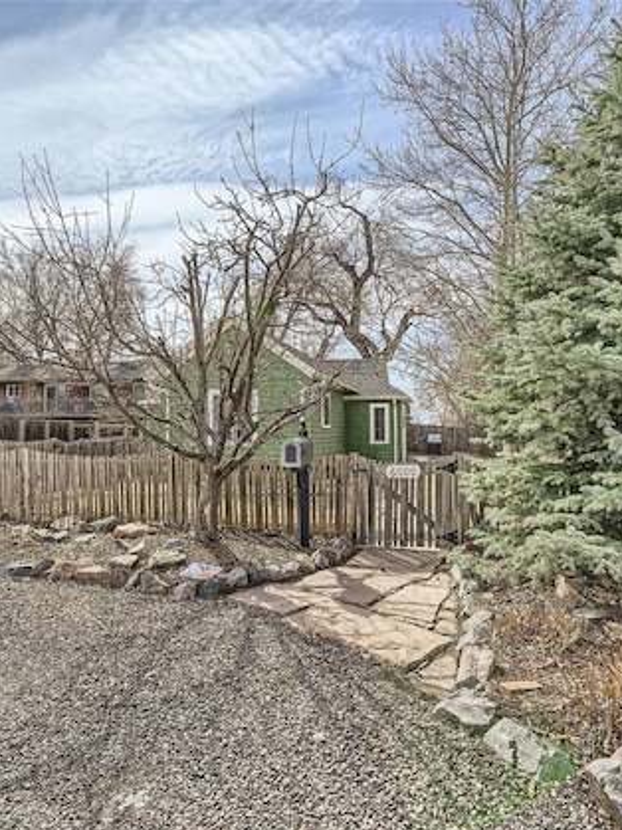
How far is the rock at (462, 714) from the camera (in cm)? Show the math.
Opposite edges: (440, 700), (491, 726)
Real span ≈ 28.3 cm
Span in pixels = √((491 - 440)² + (726 - 700)²) = 57 px
Focal length ≈ 600 px
Distance = focal length × real span / span in pixels = 600 × 28.3 / 57 = 297.9 cm
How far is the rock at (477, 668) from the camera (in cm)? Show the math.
Opposite edges: (475, 645), (475, 687)
Real span ≈ 24.3 cm
Span in pixels = 687 - 645 = 42 px
Distance = focal length × real span / span in pixels = 600 × 24.3 / 42 = 347.1 cm
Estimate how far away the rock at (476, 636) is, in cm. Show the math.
Opposite edges: (457, 641), (495, 634)
Real span ≈ 25.5 cm
Span in pixels = √((495 - 457)² + (641 - 634)²) = 39 px
Distance = focal length × real span / span in pixels = 600 × 25.5 / 39 = 392.3 cm
